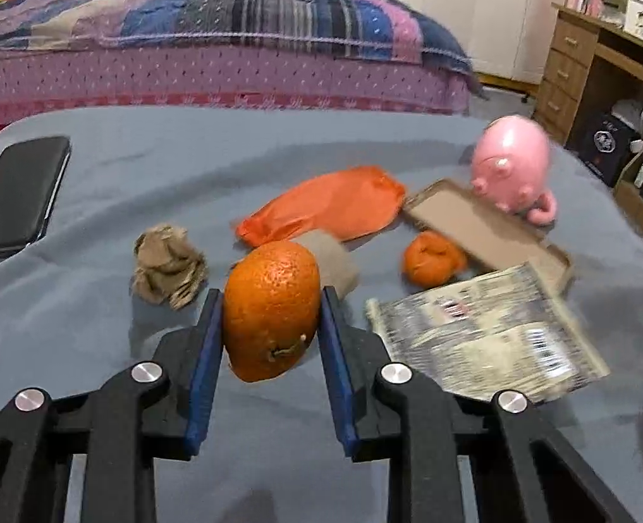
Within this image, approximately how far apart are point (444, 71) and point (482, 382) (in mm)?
1025

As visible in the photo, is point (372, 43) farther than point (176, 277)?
Yes

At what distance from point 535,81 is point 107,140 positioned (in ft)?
9.89

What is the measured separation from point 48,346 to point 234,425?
0.12 meters

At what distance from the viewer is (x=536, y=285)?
0.23 meters

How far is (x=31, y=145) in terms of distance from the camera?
293 millimetres

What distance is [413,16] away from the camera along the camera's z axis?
3.281ft

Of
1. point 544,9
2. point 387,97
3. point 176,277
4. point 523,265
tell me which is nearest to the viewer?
point 176,277

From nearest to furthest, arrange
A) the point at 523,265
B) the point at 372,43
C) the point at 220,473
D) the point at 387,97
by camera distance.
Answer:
1. the point at 220,473
2. the point at 523,265
3. the point at 372,43
4. the point at 387,97

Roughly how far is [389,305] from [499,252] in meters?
0.11

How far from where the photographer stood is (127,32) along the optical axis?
2.729 feet

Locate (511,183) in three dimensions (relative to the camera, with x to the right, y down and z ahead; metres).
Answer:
(0.164, -0.060, 0.302)

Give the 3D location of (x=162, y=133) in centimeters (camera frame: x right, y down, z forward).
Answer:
(-15.7, -12.5, 34.9)

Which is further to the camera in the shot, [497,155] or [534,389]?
[497,155]

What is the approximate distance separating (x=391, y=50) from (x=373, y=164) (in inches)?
30.56

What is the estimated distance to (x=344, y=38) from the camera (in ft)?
3.00

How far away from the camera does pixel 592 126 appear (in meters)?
1.61

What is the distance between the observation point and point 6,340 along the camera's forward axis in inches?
6.89

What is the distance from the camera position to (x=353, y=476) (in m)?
0.17

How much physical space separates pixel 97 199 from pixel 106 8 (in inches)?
42.38

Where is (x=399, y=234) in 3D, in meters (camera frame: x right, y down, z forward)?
(0.060, -0.019, 0.296)

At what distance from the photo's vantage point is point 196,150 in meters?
0.33

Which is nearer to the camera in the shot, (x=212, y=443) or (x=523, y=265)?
(x=212, y=443)
